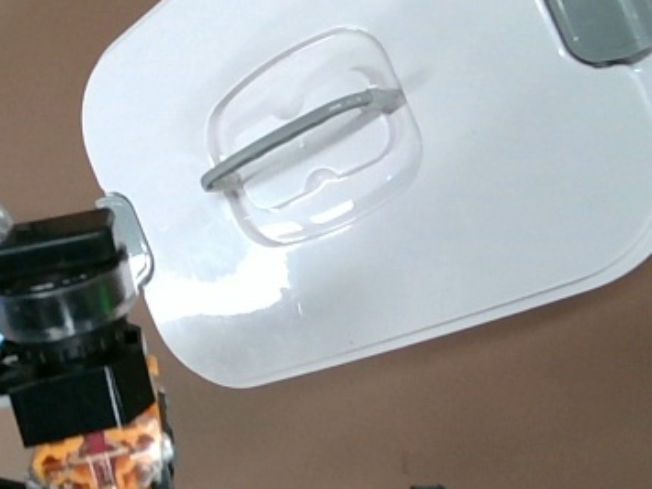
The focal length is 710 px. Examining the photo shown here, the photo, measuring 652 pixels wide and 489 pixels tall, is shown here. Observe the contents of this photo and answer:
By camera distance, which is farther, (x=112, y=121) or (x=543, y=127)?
(x=112, y=121)

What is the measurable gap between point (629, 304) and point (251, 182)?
0.254m

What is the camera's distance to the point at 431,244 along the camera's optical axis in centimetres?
36.2

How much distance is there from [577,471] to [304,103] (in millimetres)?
322

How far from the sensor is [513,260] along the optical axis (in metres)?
0.343

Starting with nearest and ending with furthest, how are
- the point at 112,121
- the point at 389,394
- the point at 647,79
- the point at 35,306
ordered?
the point at 35,306, the point at 647,79, the point at 112,121, the point at 389,394

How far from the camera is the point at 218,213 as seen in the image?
0.426 metres

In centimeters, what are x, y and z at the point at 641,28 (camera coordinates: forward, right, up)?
(29.8, 12.6, 8.7)

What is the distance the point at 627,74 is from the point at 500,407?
0.291 meters

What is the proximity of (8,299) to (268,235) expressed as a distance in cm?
25.9

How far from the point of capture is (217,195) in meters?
0.425

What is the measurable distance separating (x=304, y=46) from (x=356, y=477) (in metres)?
0.378

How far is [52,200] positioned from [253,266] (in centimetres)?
40.8

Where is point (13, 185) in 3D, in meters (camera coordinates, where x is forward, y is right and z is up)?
(0.768, -0.353, 0.066)

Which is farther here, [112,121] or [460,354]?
[460,354]

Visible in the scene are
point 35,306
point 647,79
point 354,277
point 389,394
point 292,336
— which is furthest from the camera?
point 389,394

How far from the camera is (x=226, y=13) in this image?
39.8 centimetres

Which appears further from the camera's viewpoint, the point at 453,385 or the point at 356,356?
the point at 453,385

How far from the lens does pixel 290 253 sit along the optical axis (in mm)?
405

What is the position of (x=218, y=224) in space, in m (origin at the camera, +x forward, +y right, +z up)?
(0.428, -0.066, 0.012)

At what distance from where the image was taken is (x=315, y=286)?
0.400m

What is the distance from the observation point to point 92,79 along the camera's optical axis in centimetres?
45.9

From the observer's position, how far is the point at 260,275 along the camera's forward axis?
418 millimetres
